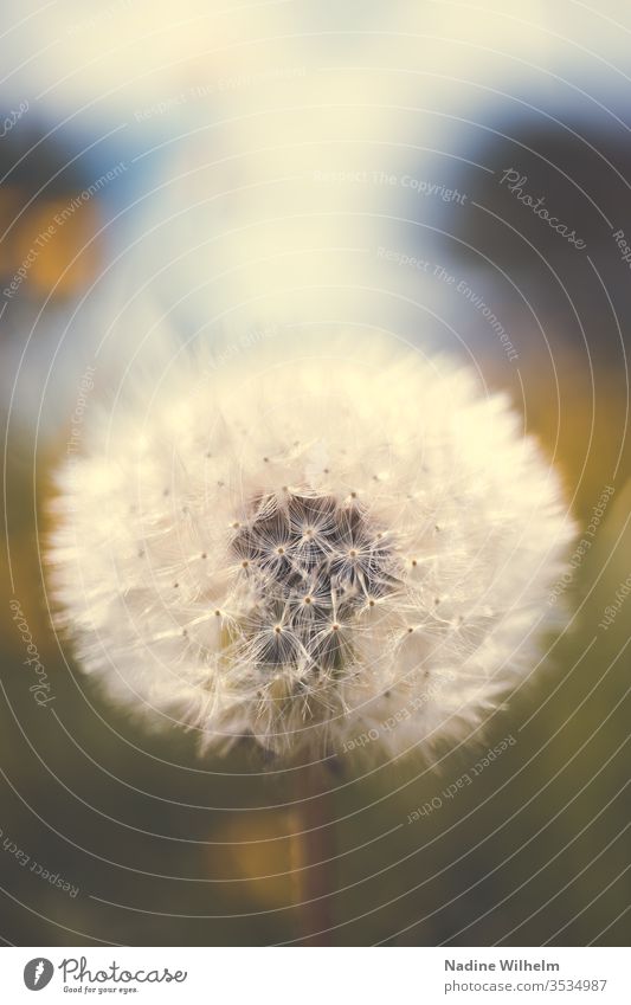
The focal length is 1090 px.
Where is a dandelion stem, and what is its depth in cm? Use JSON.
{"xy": [314, 855], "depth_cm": 9.6}
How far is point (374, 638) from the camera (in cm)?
9.0
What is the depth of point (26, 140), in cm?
9.7
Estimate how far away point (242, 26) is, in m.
0.097
